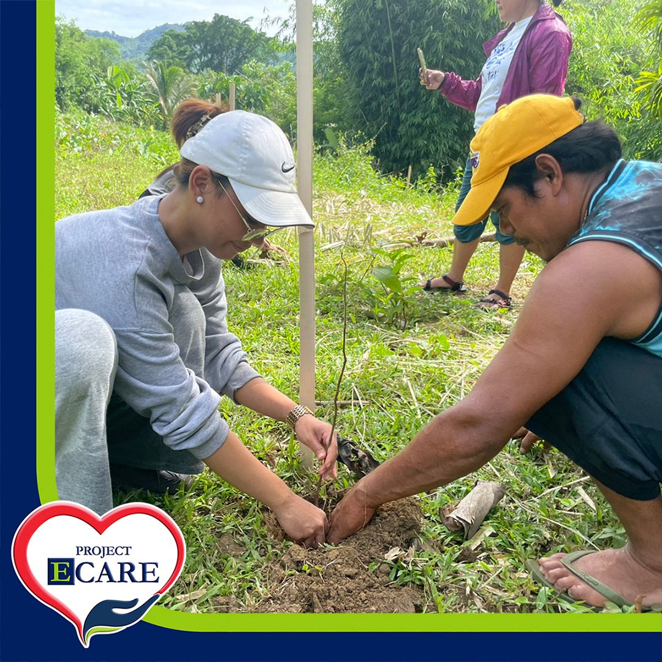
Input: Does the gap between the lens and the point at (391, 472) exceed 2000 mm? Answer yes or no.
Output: No
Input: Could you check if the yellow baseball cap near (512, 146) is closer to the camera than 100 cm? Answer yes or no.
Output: No
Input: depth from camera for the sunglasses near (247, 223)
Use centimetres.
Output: Approx. 163.4 cm
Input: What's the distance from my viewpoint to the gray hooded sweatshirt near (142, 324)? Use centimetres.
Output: Approx. 161.1 cm
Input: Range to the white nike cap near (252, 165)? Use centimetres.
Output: Approx. 160.5 cm
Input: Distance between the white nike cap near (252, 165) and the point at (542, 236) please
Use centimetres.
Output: Approx. 49.6 cm
